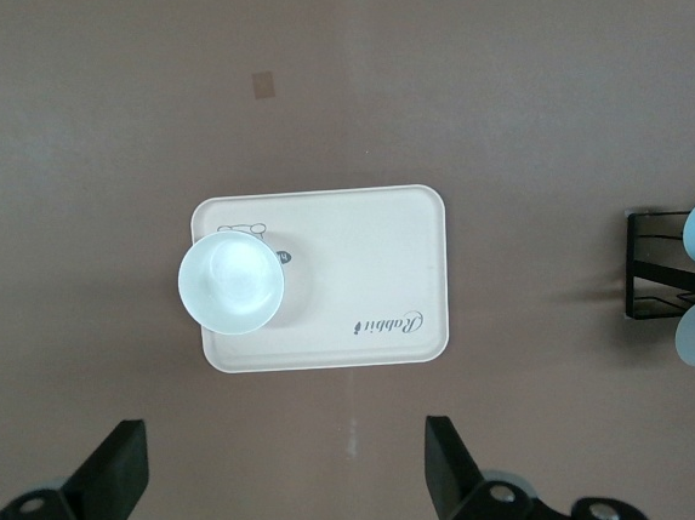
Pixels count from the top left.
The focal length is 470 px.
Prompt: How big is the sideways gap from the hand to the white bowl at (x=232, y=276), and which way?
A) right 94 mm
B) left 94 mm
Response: B

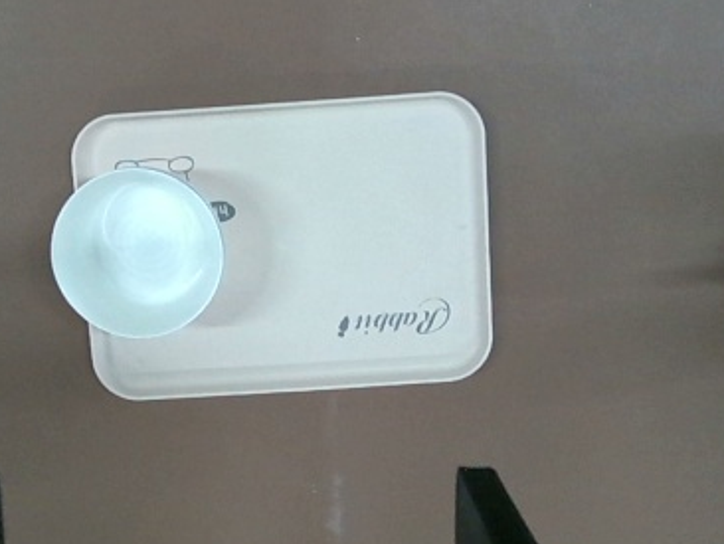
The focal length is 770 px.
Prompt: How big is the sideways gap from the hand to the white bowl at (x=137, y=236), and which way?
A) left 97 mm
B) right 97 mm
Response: A

